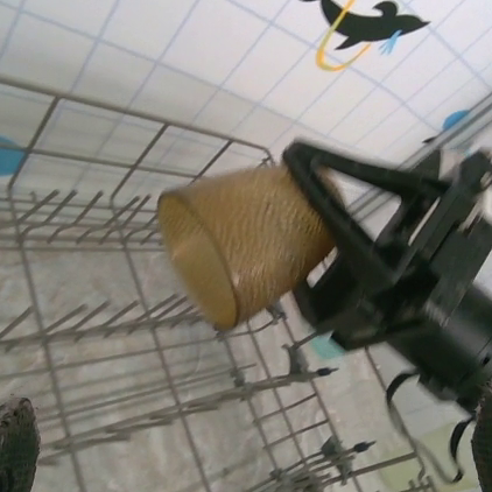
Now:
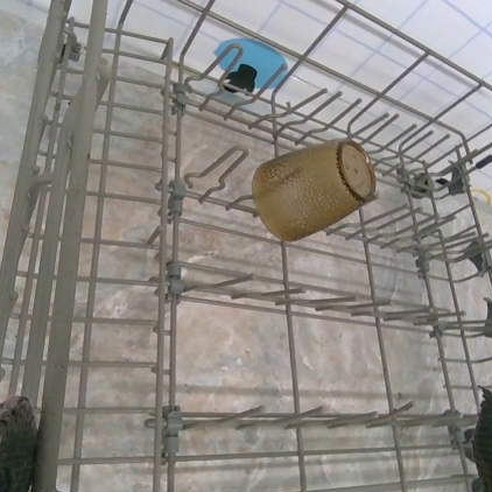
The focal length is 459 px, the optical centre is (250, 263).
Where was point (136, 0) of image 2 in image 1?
out of view
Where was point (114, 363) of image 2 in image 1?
out of view
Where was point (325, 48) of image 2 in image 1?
[60, 126]
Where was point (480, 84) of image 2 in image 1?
[231, 140]
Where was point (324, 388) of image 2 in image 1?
out of view
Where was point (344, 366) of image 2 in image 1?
[158, 469]
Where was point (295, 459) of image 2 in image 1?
out of view
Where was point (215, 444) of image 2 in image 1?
out of view
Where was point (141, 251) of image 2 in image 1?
out of view
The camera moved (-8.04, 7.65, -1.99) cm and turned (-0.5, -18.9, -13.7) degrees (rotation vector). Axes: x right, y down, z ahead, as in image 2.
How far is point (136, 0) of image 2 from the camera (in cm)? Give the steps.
Same point in image 1: out of view, so can't triangulate
Depth by eye ≈ 45.2 cm
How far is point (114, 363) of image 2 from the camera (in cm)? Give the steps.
Same point in image 1: out of view, so can't triangulate
Depth by eye ≈ 33.8 cm
